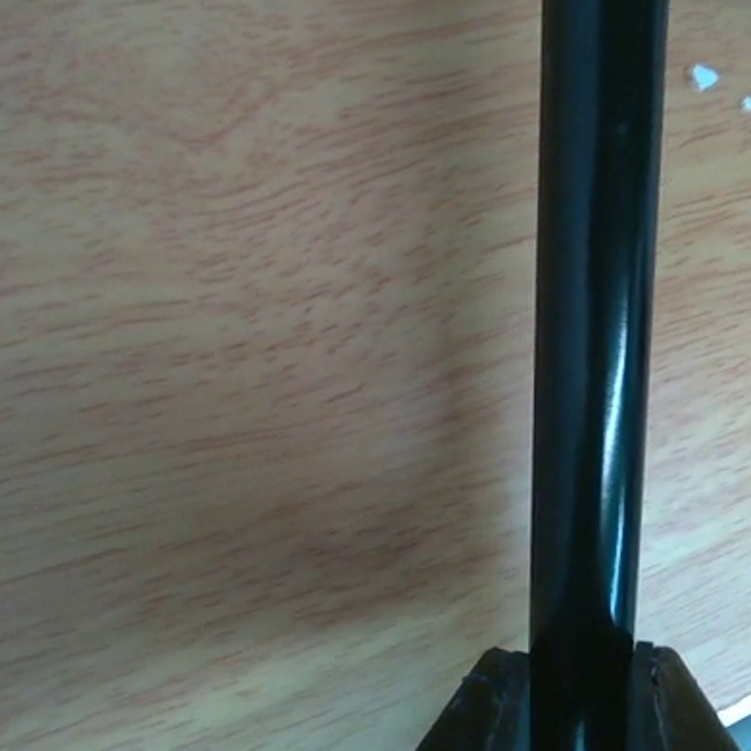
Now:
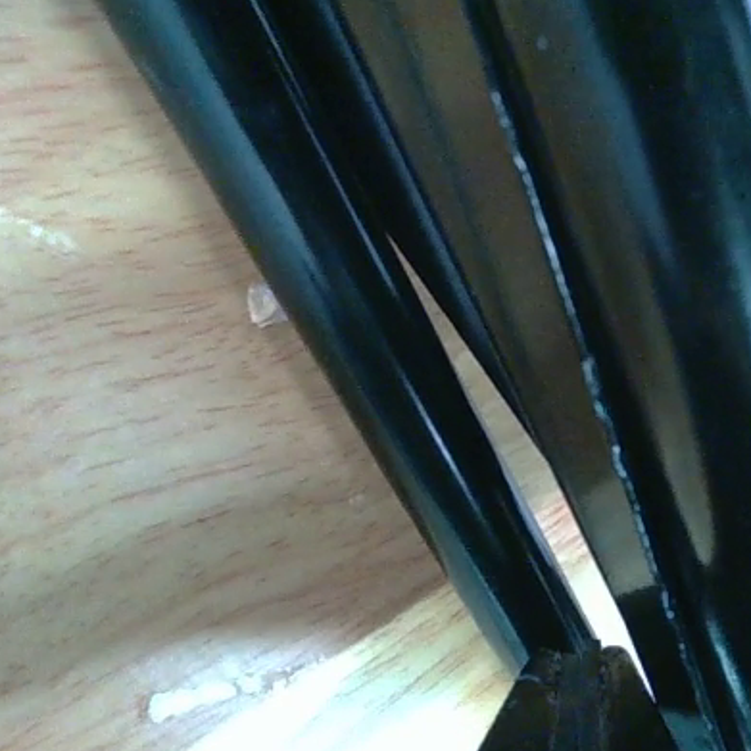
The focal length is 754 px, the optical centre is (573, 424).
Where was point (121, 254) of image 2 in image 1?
out of view
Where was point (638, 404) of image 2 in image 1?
moved
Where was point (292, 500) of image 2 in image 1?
out of view
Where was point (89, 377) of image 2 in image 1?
out of view
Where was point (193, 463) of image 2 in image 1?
out of view
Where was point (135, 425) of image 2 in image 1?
out of view
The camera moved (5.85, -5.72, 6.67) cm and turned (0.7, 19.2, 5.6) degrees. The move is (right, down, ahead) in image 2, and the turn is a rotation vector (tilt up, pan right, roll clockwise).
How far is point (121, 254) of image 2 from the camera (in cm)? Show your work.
In image 1: out of view, so can't triangulate
Estimated depth ≈ 7.7 cm
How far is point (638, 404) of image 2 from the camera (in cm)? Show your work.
In image 1: it moved, so can't triangulate
Estimated depth ≈ 6.3 cm
